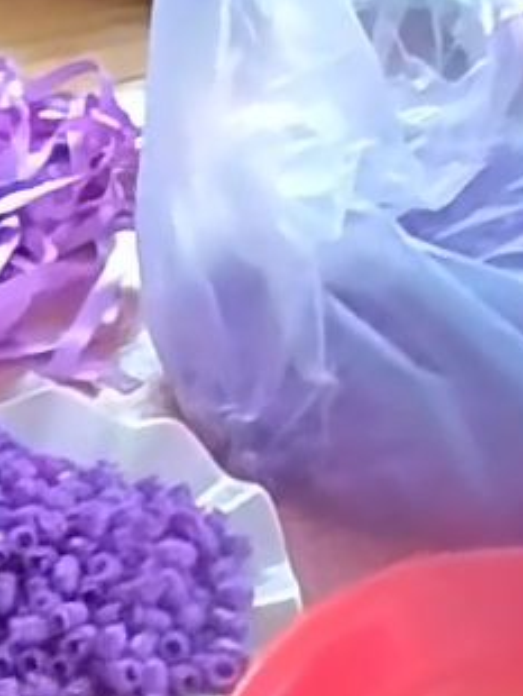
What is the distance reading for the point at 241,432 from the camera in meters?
0.482

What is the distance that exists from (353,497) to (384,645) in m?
0.088

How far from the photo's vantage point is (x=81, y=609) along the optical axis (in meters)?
0.392

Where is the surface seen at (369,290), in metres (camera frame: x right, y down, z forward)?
(0.044, -0.024, 0.519)

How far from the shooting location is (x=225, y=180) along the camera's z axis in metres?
0.496

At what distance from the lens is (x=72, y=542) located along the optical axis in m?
0.407

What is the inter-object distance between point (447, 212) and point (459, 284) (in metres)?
0.061

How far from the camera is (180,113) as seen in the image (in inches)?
19.09

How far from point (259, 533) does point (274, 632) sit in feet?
0.163

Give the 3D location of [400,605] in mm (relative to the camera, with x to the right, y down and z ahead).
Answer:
(43, 79, 408)

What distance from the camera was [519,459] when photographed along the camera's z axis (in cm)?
47.7

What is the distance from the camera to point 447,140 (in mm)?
552

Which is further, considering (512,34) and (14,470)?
(512,34)

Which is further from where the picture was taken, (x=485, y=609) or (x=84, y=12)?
(x=84, y=12)

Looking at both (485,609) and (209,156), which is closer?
(485,609)

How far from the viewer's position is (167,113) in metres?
0.487

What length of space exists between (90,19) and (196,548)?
0.701 m

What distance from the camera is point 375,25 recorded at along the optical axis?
0.581 meters

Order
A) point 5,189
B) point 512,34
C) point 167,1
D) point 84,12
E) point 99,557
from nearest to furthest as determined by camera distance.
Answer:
point 99,557
point 167,1
point 512,34
point 5,189
point 84,12

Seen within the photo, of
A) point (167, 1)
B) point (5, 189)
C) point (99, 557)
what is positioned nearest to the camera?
point (99, 557)

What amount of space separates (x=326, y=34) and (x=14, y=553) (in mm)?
220

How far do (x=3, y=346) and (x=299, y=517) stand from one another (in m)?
0.155

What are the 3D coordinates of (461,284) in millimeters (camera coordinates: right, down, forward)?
(79, -26, 504)
